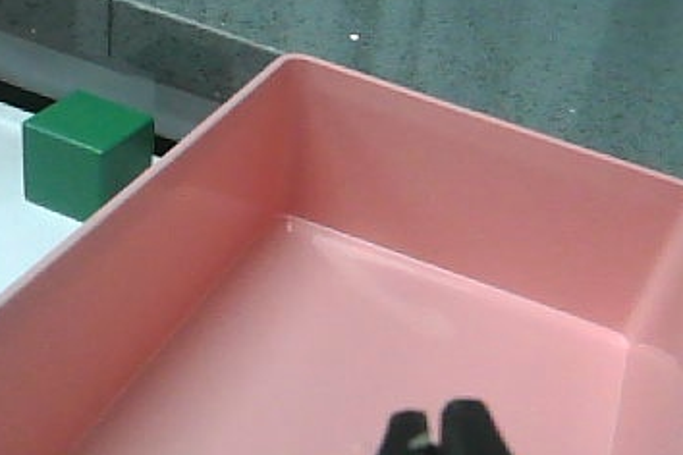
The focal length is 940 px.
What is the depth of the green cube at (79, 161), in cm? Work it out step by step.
True size ≈ 6.6 cm
Opposite edges: (63, 213), (101, 98)
Size in the image = √((101 − 63)² + (213 − 98)²) = 121 px
Distance = focal length × true size / size in the image = 940 × 6.6 / 121 = 51.3 cm
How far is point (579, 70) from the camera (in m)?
0.59
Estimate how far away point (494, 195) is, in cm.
50.0
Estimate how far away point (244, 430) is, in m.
0.41
